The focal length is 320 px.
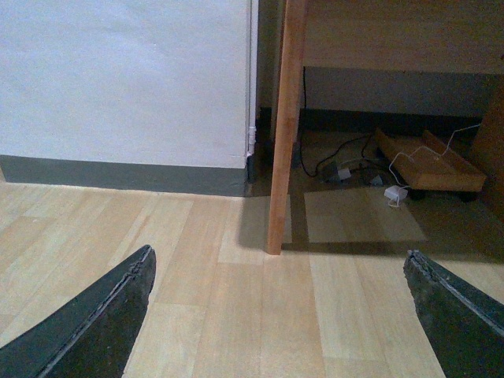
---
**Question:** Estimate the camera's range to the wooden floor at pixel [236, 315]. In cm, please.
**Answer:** about 67.8 centimetres

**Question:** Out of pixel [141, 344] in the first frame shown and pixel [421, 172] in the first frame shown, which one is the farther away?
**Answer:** pixel [421, 172] in the first frame shown

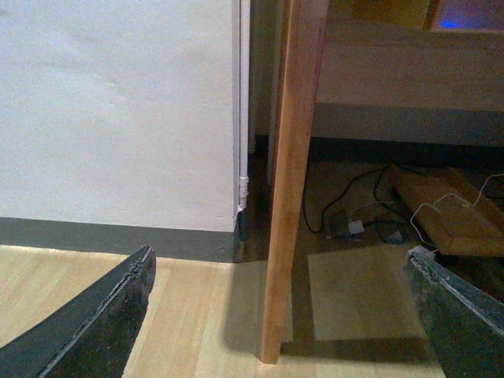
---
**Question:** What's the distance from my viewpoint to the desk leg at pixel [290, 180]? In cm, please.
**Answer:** about 42.7 centimetres

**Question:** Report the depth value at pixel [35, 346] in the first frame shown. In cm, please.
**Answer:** about 6.1 centimetres

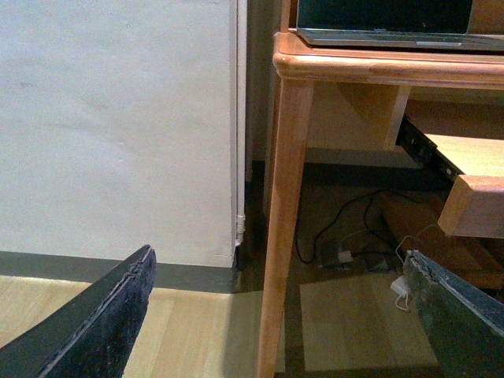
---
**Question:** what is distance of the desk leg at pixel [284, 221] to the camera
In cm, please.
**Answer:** about 46.0 centimetres

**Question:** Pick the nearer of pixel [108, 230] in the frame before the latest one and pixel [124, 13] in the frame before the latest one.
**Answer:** pixel [124, 13] in the frame before the latest one

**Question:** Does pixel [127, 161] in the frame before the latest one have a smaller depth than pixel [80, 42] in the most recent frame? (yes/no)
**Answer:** no

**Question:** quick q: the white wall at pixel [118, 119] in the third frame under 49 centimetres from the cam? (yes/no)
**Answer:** no

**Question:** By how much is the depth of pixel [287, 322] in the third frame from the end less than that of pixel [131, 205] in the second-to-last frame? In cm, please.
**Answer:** 15.7 centimetres

